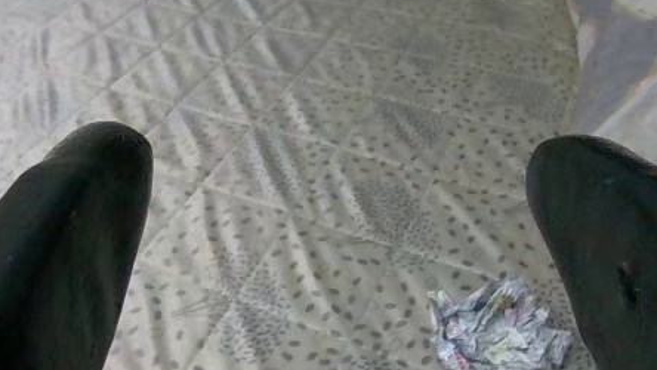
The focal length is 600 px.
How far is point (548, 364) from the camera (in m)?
0.406
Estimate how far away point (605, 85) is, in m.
0.518
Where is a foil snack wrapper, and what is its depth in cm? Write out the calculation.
Location: (496, 336)
Opposite edges: (434, 320), (570, 342)
Apparent size = sqrt((570 - 434)^2 + (342 - 320)^2) = 138 px
Physical size: about 9.3 cm
Distance from the camera = focal length * physical size / apparent size = 600 * 9.3 / 138 = 40.4 cm
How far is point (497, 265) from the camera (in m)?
0.484
